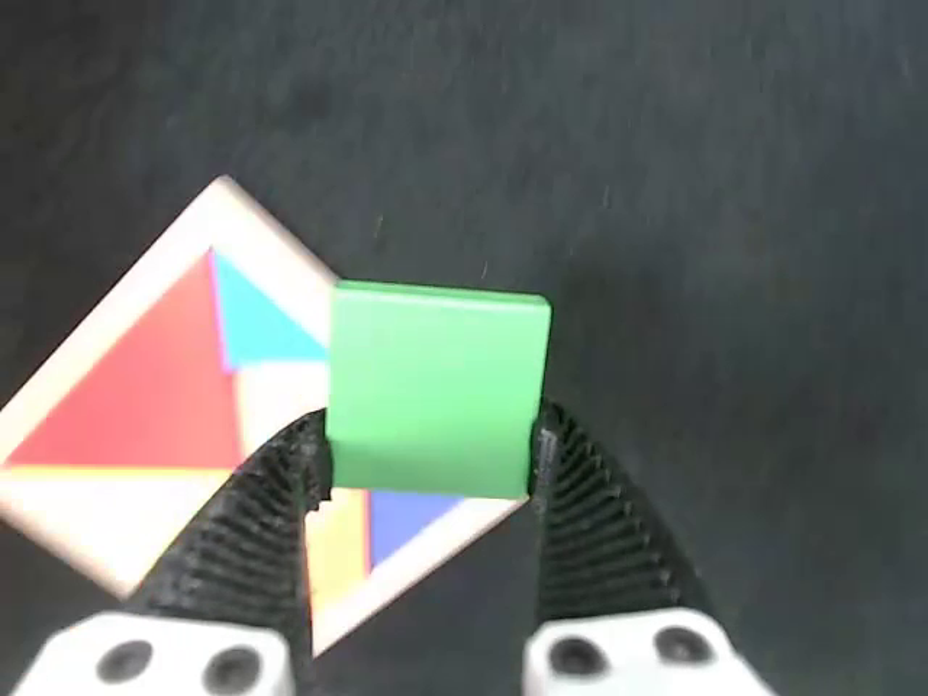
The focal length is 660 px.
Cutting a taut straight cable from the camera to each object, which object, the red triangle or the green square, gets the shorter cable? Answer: the green square
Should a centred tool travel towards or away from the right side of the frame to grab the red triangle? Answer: away from
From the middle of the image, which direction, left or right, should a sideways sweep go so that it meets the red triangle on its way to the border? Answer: left
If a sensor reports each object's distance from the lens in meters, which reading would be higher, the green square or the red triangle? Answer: the red triangle
